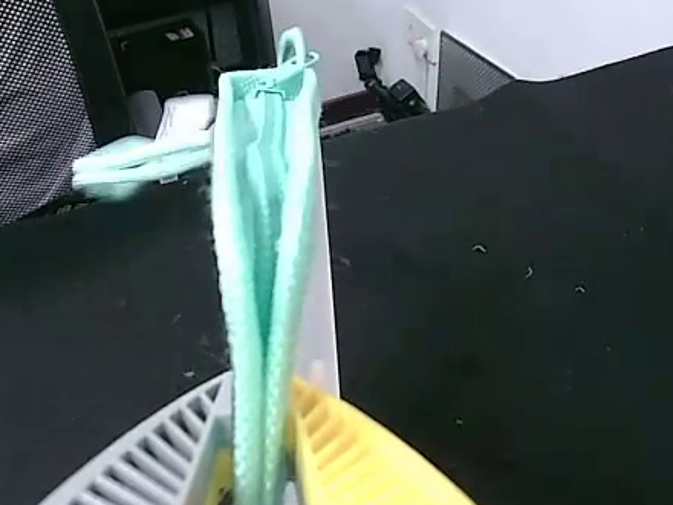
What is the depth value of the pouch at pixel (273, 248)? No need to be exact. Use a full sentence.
The camera is separated from the pouch at pixel (273, 248) by 5 in.
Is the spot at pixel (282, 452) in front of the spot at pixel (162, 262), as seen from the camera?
yes
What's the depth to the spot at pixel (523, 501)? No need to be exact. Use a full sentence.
The distance from the camera to the spot at pixel (523, 501) is 12 in.
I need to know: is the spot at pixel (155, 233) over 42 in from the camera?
no
